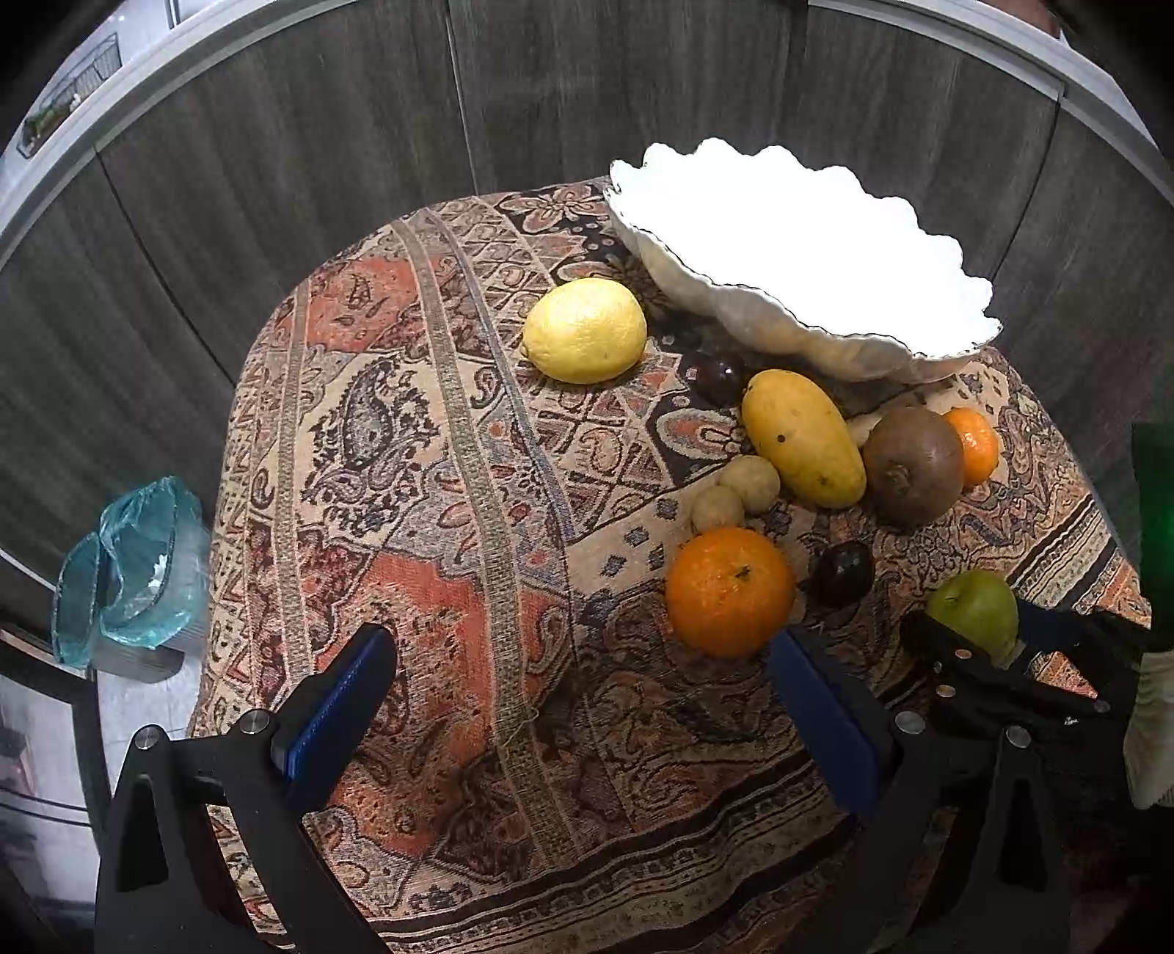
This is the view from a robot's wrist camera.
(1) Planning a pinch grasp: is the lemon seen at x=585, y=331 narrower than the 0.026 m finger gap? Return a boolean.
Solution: False
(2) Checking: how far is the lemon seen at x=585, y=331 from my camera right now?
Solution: Approximately 0.200 m.
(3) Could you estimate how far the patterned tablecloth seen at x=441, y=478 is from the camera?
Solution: Maybe 0.208 m.
